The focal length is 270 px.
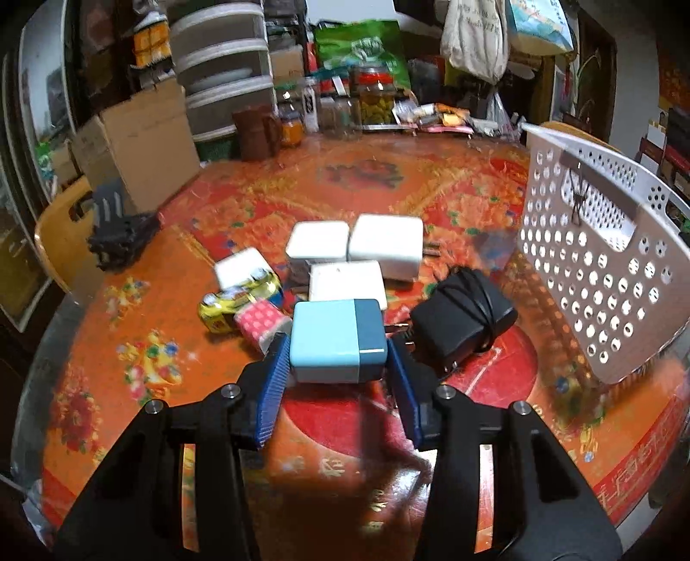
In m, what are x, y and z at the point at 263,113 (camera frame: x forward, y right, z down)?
(0.436, -0.143, -0.308)

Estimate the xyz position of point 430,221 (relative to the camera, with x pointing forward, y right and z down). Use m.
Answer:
(0.278, 0.103, -0.055)

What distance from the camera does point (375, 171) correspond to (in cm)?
39.3

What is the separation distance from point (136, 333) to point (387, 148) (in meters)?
0.507

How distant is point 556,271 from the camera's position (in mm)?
162

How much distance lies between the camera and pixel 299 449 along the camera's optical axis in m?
0.124

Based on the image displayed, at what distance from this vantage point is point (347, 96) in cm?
48.4

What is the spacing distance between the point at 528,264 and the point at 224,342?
0.940 ft

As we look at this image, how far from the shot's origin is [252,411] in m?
0.068

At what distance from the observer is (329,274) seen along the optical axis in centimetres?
18.2

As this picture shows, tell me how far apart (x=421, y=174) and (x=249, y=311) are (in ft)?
1.087

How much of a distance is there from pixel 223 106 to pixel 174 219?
1.068ft

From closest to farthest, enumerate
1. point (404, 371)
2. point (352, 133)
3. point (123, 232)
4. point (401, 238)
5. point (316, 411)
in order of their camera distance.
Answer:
point (404, 371) < point (316, 411) < point (401, 238) < point (123, 232) < point (352, 133)

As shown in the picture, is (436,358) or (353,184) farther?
(353,184)

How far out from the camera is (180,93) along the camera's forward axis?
14.27 inches

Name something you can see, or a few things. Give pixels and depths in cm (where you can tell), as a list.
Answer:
- white basket [604,276]
- two-tone blue charger [337,341]: 11.7 cm
- desk [431,181]: 35.4 cm

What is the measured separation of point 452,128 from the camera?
537 millimetres

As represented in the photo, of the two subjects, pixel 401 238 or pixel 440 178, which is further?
pixel 440 178
